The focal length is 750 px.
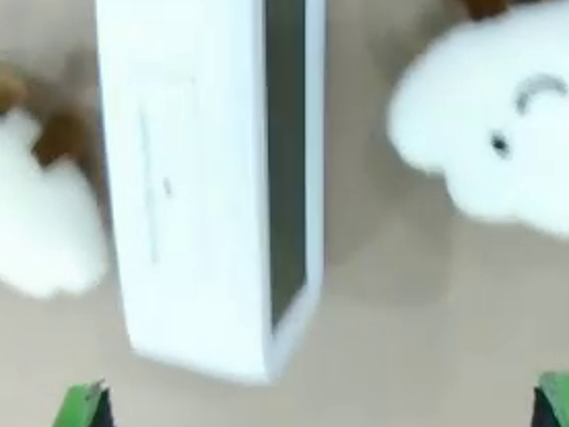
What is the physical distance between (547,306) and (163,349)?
0.141 meters

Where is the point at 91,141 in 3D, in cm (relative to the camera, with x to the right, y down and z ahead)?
(-7.9, -2.9, 29.8)

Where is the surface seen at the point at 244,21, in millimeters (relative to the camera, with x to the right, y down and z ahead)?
(-11, -50, 190)

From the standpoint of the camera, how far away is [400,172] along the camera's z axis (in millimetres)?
265

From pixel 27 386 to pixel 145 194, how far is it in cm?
19.8

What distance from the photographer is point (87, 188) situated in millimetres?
290

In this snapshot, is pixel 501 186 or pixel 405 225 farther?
pixel 405 225

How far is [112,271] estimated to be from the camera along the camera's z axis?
1.044 ft

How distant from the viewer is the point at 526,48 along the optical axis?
19.7 cm

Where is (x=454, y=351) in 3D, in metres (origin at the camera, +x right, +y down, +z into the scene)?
(0.066, 0.055, 0.286)

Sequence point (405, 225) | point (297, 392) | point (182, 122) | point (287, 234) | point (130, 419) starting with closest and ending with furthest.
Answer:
point (182, 122) < point (287, 234) < point (405, 225) < point (297, 392) < point (130, 419)

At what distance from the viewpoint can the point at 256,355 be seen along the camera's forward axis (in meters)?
0.226

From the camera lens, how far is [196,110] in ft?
0.661

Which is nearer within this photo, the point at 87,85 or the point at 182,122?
the point at 182,122

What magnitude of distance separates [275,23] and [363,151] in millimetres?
75

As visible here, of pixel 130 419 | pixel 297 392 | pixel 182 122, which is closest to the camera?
pixel 182 122

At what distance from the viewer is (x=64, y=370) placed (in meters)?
0.349

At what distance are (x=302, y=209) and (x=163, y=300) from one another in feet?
0.187

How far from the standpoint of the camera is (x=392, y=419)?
0.306 meters

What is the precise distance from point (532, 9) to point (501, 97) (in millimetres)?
29

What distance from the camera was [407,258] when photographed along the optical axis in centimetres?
27.7

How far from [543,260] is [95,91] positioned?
18.3cm

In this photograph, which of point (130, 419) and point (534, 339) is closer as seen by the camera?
point (534, 339)
